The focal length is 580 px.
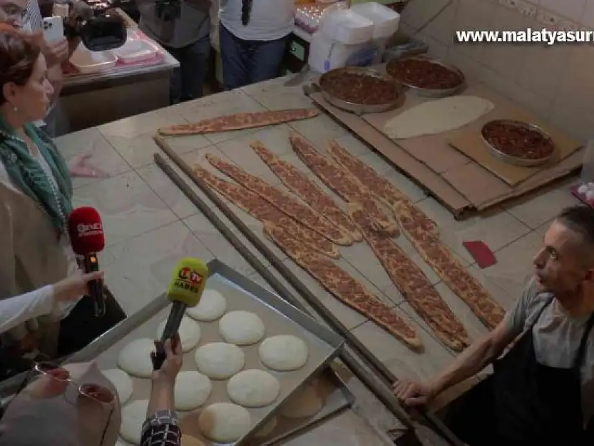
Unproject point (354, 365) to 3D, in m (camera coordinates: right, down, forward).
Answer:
(0.21, 0.52, 2.16)

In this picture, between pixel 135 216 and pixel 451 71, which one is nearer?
pixel 135 216

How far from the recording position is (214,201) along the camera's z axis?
2.82 m

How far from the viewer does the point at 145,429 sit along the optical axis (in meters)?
1.44

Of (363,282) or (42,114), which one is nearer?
(42,114)

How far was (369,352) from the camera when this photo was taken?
2208 millimetres

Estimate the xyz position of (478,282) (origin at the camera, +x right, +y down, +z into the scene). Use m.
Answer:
(0.80, 0.26, 2.57)

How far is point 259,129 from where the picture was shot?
336 centimetres

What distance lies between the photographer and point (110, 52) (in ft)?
11.2

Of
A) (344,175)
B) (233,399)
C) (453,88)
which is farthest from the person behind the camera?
(453,88)

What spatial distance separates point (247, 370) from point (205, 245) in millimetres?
750

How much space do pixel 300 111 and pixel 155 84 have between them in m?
0.90

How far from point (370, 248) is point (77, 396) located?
5.63ft

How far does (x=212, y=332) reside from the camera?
2.14 metres

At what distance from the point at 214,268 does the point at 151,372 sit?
0.52 metres

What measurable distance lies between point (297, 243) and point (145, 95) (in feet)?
5.13

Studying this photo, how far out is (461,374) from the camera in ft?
6.90

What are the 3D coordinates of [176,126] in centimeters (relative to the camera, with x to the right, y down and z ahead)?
(-67, -54, 325)

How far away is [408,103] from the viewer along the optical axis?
11.7ft

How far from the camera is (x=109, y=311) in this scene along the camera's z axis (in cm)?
223

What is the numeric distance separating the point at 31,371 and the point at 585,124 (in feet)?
10.5

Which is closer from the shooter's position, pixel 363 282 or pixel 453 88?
pixel 363 282

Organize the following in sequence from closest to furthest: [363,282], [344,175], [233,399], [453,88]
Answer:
[233,399], [363,282], [344,175], [453,88]
